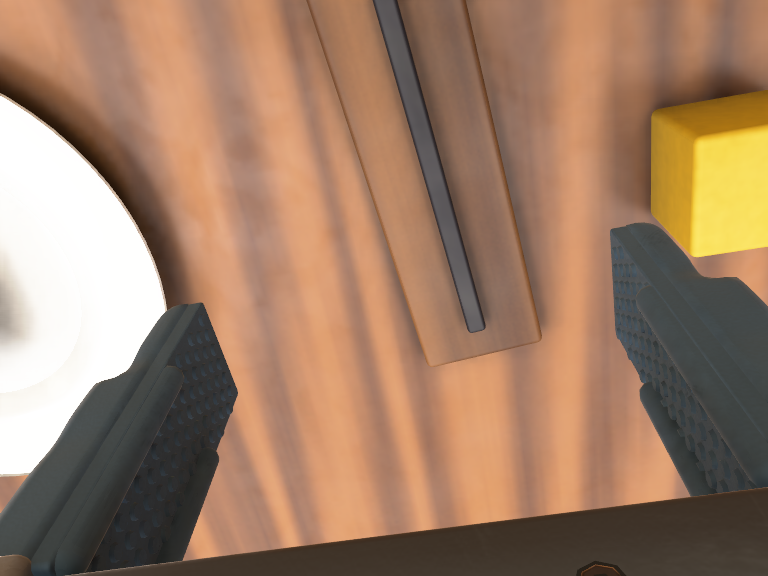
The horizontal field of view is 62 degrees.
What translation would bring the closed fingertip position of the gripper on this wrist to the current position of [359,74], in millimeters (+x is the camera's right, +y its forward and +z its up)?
(-16, 108, 94)

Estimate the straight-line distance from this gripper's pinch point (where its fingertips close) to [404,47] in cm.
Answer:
13.8

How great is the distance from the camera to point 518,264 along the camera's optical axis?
0.299 metres

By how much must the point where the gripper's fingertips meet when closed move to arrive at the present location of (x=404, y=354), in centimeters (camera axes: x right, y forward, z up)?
(0.5, 18.5, -2.8)

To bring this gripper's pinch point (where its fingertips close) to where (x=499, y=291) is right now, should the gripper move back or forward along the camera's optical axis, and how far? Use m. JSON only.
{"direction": "forward", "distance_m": 0.153}

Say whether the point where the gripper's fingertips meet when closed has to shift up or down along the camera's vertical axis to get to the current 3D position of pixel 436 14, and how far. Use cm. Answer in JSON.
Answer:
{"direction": "up", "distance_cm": 11.4}

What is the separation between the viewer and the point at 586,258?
0.310 m

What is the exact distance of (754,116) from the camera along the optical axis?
241 mm

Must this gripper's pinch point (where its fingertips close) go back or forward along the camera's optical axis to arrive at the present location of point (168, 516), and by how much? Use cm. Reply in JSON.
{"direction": "back", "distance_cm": 3.4}

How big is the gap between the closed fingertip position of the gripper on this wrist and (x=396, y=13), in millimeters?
143

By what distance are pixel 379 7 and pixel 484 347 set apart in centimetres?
16.6

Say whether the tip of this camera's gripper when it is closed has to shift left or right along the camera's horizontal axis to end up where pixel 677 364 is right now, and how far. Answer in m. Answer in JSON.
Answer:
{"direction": "right", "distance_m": 0.040}

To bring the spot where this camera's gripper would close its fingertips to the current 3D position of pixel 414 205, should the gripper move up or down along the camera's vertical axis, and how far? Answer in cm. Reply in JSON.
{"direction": "up", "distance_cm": 4.4}

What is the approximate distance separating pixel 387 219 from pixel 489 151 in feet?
0.178

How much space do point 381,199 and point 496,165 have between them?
53mm

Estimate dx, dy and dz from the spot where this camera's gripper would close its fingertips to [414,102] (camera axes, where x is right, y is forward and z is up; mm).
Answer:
(6, 105, 82)

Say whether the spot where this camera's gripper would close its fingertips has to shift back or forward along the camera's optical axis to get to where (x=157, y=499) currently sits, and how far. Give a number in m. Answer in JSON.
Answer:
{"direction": "back", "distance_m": 0.036}

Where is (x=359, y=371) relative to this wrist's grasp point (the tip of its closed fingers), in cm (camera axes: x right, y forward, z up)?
(-1.9, 19.1, -3.8)

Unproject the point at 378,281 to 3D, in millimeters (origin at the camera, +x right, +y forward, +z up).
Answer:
(-3, 319, 3)

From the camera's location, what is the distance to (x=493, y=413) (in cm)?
35.5
